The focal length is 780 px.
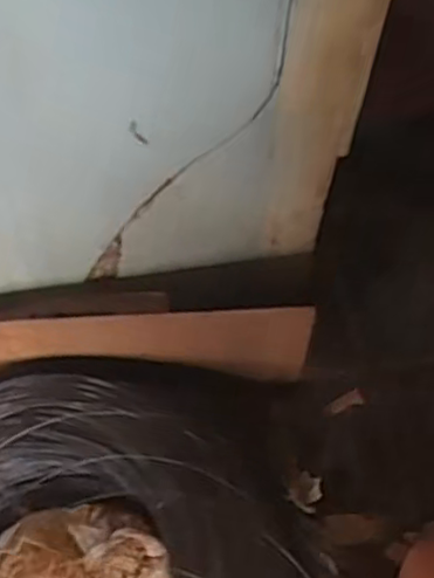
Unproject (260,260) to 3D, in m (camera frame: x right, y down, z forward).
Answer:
(0.038, -0.024, 0.710)

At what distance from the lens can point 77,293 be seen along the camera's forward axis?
0.669 metres

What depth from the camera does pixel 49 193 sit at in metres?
0.586

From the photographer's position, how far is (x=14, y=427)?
58.7 centimetres

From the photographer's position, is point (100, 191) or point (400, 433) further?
point (400, 433)

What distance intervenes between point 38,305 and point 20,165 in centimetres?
14.0

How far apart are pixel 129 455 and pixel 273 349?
158mm

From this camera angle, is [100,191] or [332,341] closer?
[100,191]

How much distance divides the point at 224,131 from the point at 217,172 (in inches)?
1.66

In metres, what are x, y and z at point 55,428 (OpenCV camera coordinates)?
(-0.124, 0.108, 0.584)

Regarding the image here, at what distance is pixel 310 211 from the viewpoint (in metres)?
0.674

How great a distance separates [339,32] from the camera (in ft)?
1.751

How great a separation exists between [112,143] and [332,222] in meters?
0.320

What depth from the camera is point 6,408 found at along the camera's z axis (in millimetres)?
598

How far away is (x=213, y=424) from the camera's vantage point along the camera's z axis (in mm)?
594

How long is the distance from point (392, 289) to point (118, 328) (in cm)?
29.9

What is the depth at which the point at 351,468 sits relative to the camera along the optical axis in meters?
0.669

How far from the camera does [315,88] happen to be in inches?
22.60

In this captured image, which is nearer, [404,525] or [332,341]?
[404,525]

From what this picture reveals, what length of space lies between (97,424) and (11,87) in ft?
0.802

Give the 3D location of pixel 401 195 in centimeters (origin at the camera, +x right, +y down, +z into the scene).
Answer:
(19.5, -9.5, 86.1)
